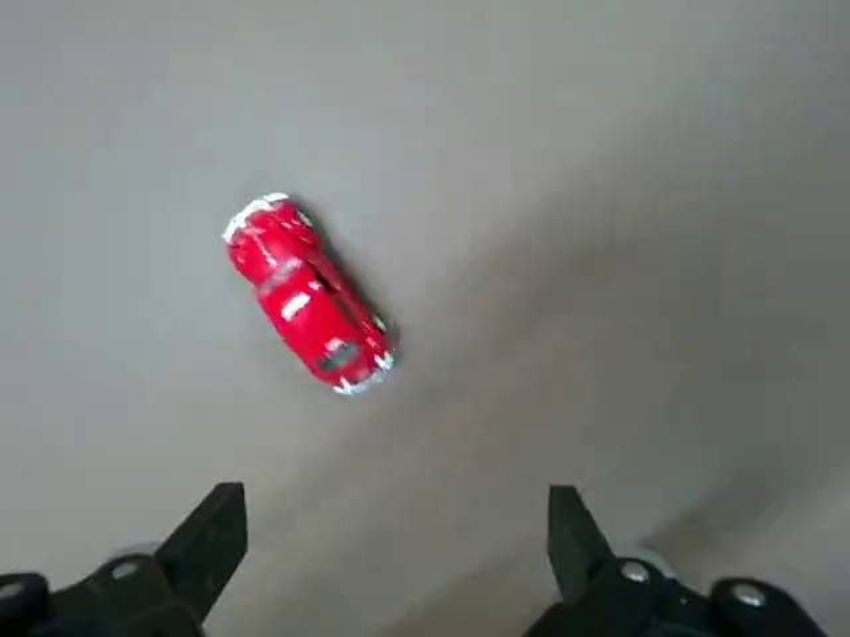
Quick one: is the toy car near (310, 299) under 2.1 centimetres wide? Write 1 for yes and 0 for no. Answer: 0
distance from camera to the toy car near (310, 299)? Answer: ~26.1 centimetres
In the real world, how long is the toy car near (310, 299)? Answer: ~11.4 centimetres
